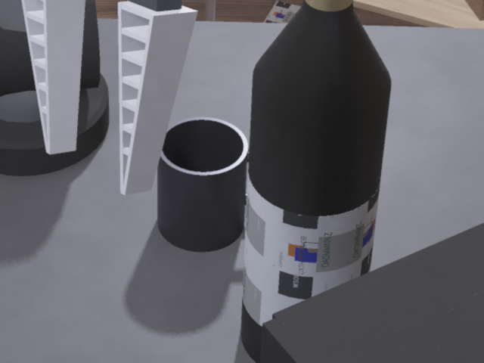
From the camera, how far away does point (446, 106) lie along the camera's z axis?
4.655ft

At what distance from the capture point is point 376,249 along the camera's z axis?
1282mm

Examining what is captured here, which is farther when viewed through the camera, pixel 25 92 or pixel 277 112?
pixel 25 92

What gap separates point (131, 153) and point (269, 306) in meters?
0.433

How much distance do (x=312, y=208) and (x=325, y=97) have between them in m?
0.085

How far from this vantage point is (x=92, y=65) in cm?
129.1

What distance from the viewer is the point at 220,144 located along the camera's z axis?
1283mm

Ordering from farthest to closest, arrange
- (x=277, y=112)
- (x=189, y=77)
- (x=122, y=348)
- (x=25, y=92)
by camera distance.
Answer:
(x=189, y=77), (x=25, y=92), (x=122, y=348), (x=277, y=112)

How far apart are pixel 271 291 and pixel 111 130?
0.988 feet

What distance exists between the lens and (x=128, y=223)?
1.295 metres

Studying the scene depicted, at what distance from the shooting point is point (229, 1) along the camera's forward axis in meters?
2.870

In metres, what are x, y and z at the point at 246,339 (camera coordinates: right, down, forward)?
(0.003, 0.113, 1.191)

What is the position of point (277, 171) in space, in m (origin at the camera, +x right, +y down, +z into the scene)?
(0.023, -0.006, 1.063)

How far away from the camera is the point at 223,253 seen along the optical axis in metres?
1.273

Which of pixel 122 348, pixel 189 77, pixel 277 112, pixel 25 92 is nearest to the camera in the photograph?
pixel 277 112

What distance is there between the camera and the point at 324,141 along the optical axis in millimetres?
1036

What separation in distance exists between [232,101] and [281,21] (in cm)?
108.7

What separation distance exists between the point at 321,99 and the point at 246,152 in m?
0.227

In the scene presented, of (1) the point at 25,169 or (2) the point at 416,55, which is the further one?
(2) the point at 416,55

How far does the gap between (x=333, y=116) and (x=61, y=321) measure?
0.300 meters

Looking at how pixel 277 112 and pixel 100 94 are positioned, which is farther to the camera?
pixel 100 94

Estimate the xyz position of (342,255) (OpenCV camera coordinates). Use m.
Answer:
(0.066, 0.049, 1.106)

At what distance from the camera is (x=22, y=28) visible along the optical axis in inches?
49.79
